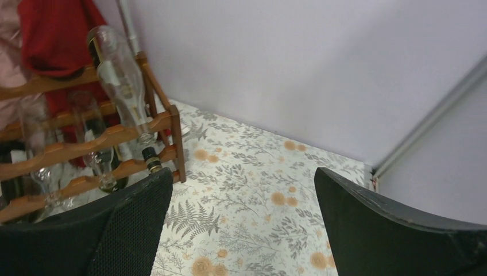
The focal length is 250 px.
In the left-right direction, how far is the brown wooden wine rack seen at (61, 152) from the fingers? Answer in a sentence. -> The lateral offset of the brown wooden wine rack seen at (61, 152) from the gripper fingertips is 31.2 centimeters left.
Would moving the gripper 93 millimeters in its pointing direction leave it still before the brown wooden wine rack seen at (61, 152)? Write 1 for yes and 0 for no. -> 1
